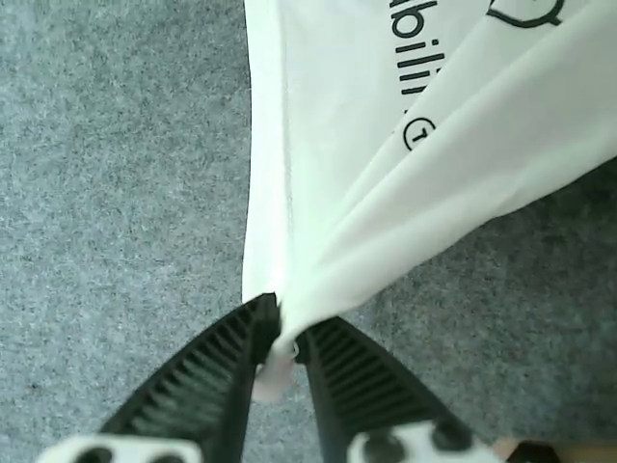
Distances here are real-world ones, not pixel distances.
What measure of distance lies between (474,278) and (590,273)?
0.045 meters

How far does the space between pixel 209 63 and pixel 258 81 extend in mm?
40

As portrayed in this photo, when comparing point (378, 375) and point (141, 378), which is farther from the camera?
point (141, 378)

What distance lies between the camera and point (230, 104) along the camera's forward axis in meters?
0.216

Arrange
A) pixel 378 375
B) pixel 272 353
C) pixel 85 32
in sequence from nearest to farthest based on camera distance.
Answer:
pixel 378 375 → pixel 272 353 → pixel 85 32

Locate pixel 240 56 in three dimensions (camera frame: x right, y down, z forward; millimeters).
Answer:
(-32, -85, 211)

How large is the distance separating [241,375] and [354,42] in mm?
137

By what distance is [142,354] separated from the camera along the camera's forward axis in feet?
0.820

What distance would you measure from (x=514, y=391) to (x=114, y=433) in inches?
6.88

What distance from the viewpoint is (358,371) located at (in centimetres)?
9.9

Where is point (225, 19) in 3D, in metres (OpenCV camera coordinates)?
(-0.039, -0.102, 0.211)

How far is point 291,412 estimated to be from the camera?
0.750 feet

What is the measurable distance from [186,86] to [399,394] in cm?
18.8

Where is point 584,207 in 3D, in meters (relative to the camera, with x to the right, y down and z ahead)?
(0.114, -0.010, 0.180)

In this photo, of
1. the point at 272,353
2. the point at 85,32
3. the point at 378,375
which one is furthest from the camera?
the point at 85,32

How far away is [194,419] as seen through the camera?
8.3cm

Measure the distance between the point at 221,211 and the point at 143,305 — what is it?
0.073 metres

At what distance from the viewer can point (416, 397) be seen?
8.8 centimetres

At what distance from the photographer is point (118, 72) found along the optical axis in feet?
0.759

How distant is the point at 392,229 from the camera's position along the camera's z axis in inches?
5.20

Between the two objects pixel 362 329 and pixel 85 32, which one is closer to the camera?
pixel 362 329

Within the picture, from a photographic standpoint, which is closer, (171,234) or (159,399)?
(159,399)

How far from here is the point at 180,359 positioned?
100mm
